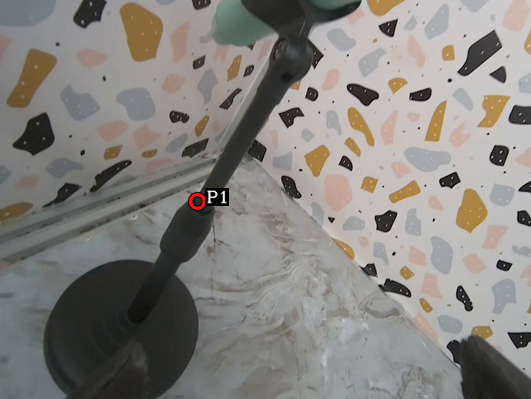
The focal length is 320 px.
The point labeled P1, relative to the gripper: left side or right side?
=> Easy: left.
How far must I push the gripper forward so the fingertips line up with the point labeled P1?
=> 0.106 meters forward.
